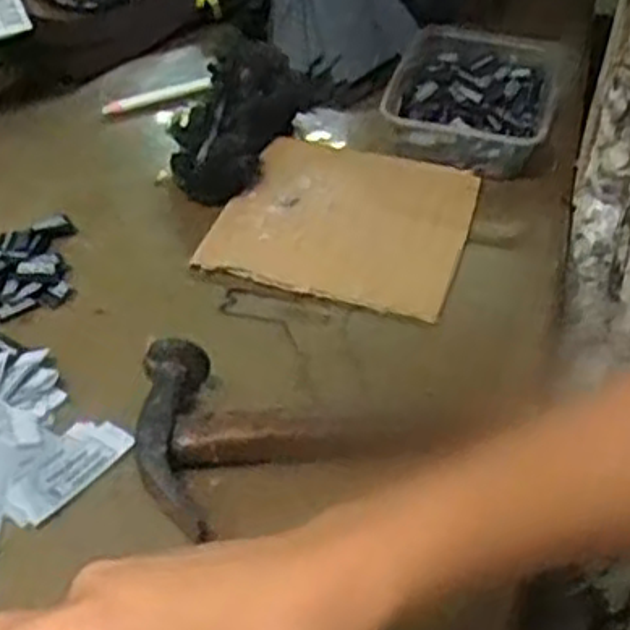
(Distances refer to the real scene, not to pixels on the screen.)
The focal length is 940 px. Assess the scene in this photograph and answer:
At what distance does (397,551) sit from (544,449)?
79mm

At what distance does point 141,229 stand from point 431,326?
193mm

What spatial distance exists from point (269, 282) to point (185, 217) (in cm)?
8.6

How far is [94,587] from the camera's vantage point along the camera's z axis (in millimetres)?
272

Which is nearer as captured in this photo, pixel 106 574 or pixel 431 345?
pixel 106 574

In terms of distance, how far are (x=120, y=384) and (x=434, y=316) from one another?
7.25 inches

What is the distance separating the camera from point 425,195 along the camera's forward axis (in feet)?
2.14

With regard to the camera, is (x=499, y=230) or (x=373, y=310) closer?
(x=373, y=310)

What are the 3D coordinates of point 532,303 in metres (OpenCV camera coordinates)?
(0.134, -0.007, 0.569)

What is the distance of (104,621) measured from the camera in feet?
0.85

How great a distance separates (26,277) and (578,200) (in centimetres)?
36.5

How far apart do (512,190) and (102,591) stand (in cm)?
47.6

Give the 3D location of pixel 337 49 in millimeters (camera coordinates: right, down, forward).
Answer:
(21, -216, 783)

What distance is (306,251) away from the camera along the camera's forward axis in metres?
0.59

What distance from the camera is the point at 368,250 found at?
60.0 centimetres

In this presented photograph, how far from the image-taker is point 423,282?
22.57 inches

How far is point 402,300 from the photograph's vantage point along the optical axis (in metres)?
0.56

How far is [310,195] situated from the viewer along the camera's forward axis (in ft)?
2.11

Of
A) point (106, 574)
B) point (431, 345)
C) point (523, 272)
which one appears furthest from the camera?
point (523, 272)

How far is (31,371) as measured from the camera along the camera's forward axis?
0.50 m

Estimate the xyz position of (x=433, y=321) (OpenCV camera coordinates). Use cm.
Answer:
(7.1, 0.4, 55.4)

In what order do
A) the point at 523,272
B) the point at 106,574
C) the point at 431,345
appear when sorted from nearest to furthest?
1. the point at 106,574
2. the point at 431,345
3. the point at 523,272
